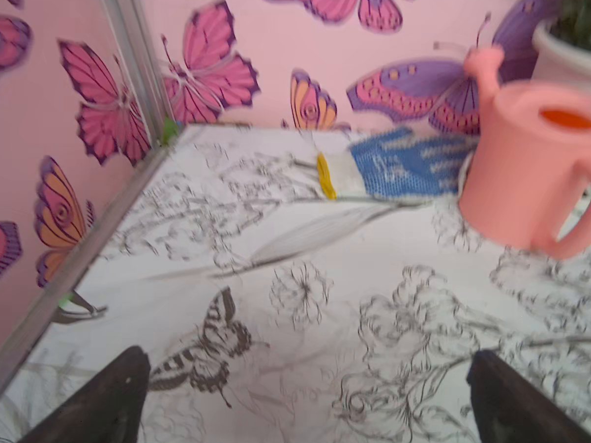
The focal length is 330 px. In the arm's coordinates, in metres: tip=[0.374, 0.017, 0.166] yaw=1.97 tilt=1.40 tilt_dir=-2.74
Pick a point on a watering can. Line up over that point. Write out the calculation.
Watering can: pixel (550, 130)
Going straight down, the gripper lands: below the image
Gap right in the image ≈ 0.187 m
Gap up in the image ≈ 0.181 m
Image right, in the arm's axes = (cos(yaw), sin(yaw)) = (cos(1.97), sin(1.97)) = (-0.389, 0.921)
Image up, in the arm's axes = (-sin(yaw), cos(yaw)) = (-0.921, -0.389)
Move = gap right × image right + gap up × image up = 0.187 × (-0.389, 0.921) + 0.181 × (-0.921, -0.389) = (-0.239, 0.102) m
New position = tip + move = (0.374, 0.017) + (-0.239, 0.102) = (0.135, 0.119) m
Length of the move = √((-0.239)² + 0.102²) = 0.260 m
Lined up before moving (within 0.02 m)? 0.260 ≥ 0.02, so no
